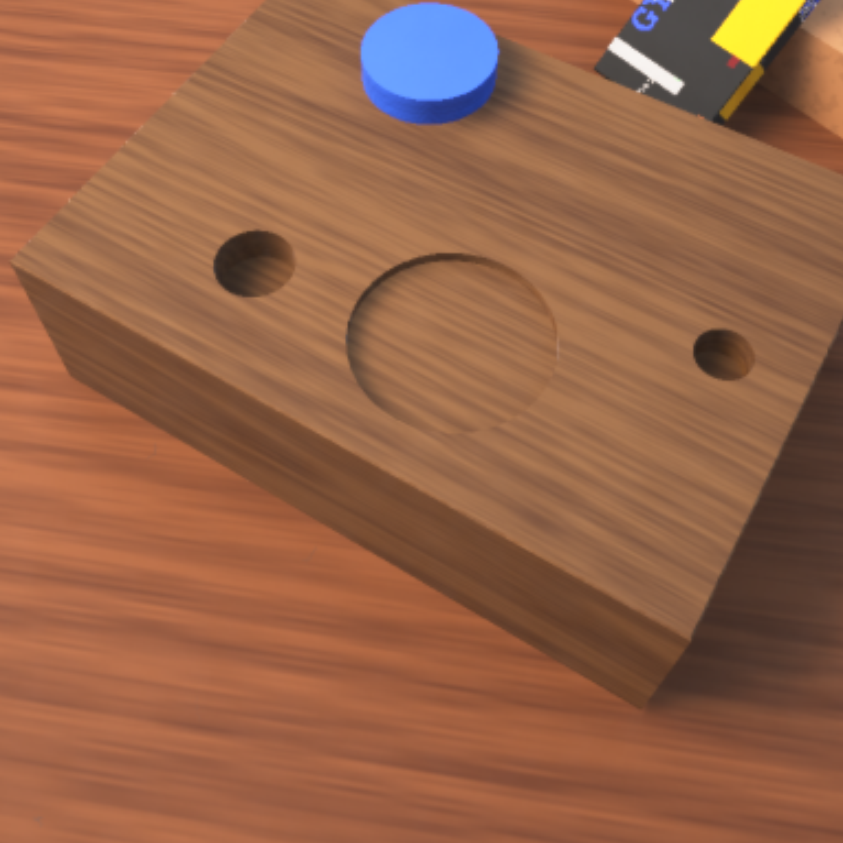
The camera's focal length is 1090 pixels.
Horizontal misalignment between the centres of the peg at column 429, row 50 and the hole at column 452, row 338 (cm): 9 cm
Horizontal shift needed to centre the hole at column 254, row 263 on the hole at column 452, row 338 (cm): 6 cm
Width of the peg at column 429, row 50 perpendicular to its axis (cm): 4 cm
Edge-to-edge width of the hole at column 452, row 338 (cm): 5 cm
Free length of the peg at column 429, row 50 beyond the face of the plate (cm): 1 cm
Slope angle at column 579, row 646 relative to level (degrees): 90 deg
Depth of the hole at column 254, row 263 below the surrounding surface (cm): 1 cm
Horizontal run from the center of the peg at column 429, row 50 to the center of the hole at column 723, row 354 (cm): 12 cm
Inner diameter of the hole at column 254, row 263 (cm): 2 cm
